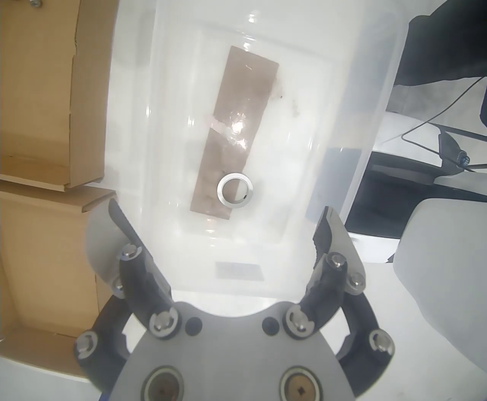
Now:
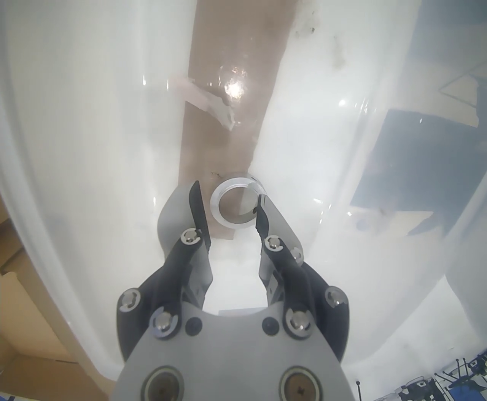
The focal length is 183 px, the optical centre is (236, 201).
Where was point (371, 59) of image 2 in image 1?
[315, 113]
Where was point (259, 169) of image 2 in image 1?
[249, 171]
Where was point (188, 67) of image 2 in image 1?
[213, 110]
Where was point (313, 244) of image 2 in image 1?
[284, 230]
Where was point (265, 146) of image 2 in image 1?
[253, 157]
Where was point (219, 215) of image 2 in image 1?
[222, 196]
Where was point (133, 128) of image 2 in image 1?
[177, 139]
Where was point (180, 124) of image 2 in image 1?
[205, 139]
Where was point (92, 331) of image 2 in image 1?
hidden
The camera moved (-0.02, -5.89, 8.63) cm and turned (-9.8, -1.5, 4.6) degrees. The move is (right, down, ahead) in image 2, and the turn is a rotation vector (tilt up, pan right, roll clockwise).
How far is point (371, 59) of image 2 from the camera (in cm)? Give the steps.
Same point in image 1: (315, 113)
Lens distortion: too large to triangulate
Depth by eye ≈ 12.4 cm
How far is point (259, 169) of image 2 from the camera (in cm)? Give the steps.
Same point in image 1: (249, 171)
Lens distortion: small
Corrected for the turn = (249, 171) rotated by (9.8, 1.5, -4.6) degrees = (251, 136)
Shift in y = 136 − 169 = -33 px
Pixels from centre = 136 − 201 = -65 px
Depth = (focal length × move down − pixels from centre × move ahead) / shift = (183 × (-5.89) − (-65) × 8.63) / (-33) = (-1077.87 − (-560.95)) / (-33) = -516.92 / (-33) = 15.7 cm
